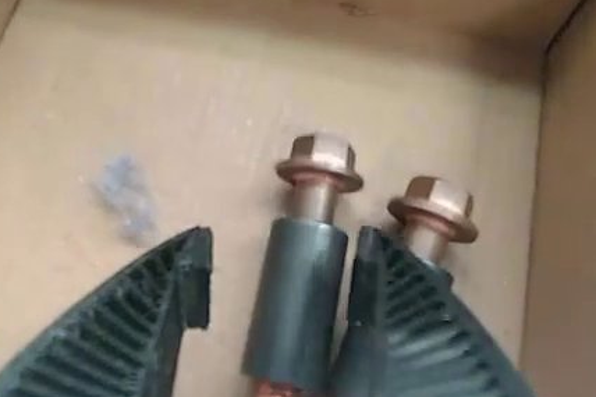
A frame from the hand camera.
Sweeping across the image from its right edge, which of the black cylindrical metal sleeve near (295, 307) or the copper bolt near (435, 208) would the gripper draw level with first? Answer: the copper bolt
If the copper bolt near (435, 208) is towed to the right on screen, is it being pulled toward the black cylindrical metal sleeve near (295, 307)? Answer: no
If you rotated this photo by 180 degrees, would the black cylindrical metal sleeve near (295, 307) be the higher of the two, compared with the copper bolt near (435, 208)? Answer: yes
